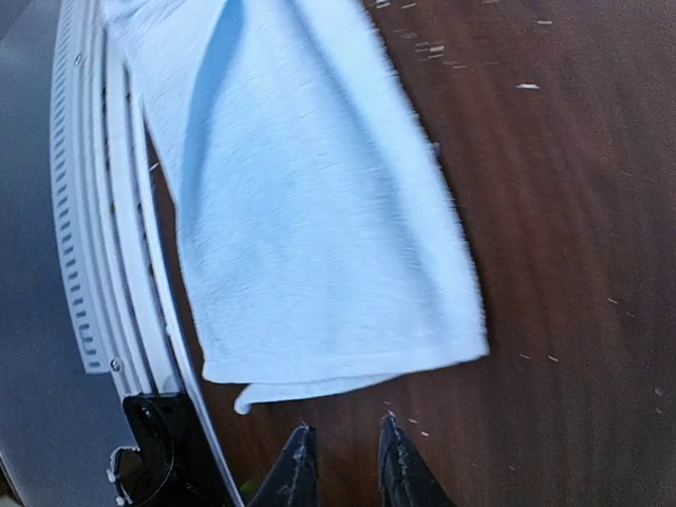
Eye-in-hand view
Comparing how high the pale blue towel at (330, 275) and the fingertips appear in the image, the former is higher.
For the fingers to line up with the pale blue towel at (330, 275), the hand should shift 9 millimetres to the left.
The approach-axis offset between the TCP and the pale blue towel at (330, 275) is 112 millimetres.
